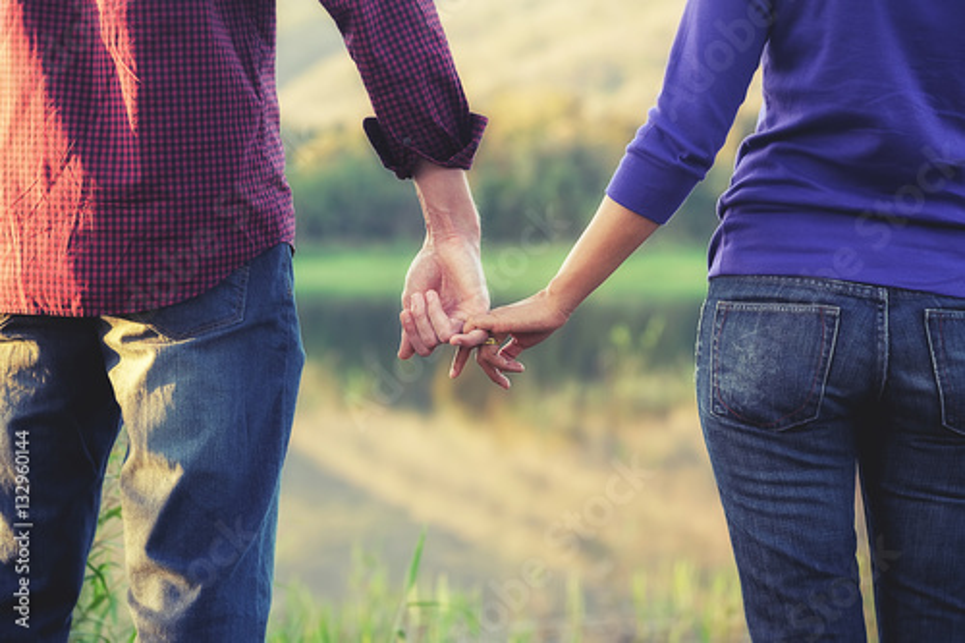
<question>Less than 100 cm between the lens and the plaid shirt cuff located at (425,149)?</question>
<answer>no</answer>
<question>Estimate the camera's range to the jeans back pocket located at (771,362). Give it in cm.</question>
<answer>approx. 182.4 cm</answer>
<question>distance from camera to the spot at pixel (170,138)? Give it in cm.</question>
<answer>approx. 184.3 cm</answer>
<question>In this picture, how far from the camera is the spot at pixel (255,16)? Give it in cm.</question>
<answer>approx. 188.7 cm</answer>
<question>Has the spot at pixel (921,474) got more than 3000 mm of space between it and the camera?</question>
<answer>no</answer>
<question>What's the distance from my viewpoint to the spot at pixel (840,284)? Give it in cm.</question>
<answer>approx. 181.3 cm</answer>
